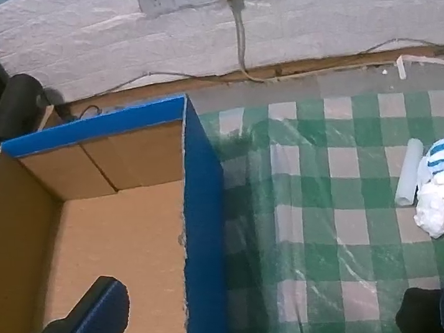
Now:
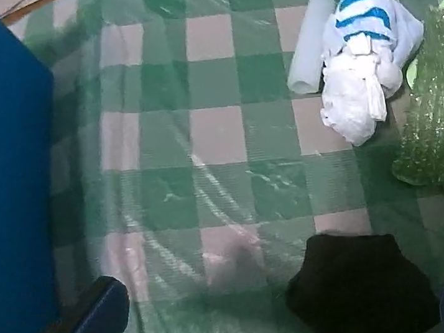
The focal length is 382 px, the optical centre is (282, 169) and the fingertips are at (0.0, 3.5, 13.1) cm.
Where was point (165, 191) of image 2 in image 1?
[319, 257]
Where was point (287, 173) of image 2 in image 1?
[393, 253]
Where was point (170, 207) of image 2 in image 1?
[323, 267]
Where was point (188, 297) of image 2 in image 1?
[333, 322]
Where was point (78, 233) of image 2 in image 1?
[253, 281]
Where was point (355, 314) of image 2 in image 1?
out of view
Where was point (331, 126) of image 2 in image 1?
[420, 226]
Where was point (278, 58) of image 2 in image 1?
[388, 181]
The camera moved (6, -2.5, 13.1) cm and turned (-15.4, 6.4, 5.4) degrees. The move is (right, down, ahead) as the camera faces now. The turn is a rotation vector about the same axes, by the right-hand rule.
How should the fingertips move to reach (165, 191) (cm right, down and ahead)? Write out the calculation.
Same point in image 1: (319, 257)
Lens distortion: small
Without the rotation = (319, 257) rotated by (15.4, -6.4, -5.4) degrees = (279, 151)
Disparity in x = 279 − 165 = 114 px
Pixels from centre = 279 − 282 = -3 px
Depth = (focal length × move right − pixels from centre × move ahead) ÷ disparity = (382 × 6 − (-3) × 13.1) ÷ 114 = (2292 − (-39.3)) ÷ 114 = 2331.3 ÷ 114 = 20.5 cm
Right of the camera ≈ -6.5 cm
Down from the camera ≈ 1.2 cm
From the fingertips = (right, down, depth) − fingertips = (-6.5, 1.2, 20.5) − (0.0, 3.5, 13.1) = (-6.5, -2.3, 7.4) cm
Between the fingers? no
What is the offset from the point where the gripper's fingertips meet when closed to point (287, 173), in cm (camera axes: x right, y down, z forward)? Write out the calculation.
Same point in image 1: (393, 253)
Lens distortion: too large to triangulate
Estimated depth ≈ 20.7 cm
Right of the camera = (x − centre x) × depth ÷ focal length = (287 − 282) × 20.7 ÷ 382 = 0.3 cm
Down from the camera = (y − centre y) × depth ÷ focal length = (173 − 169) × 20.7 ÷ 382 = 0.2 cm
From the fingertips = (right, down, depth) − fingertips = (0.3, 0.2, 20.7) − (0.0, 3.5, 13.1) = (0.3, -3.3, 7.6) cm
Between the fingers? no
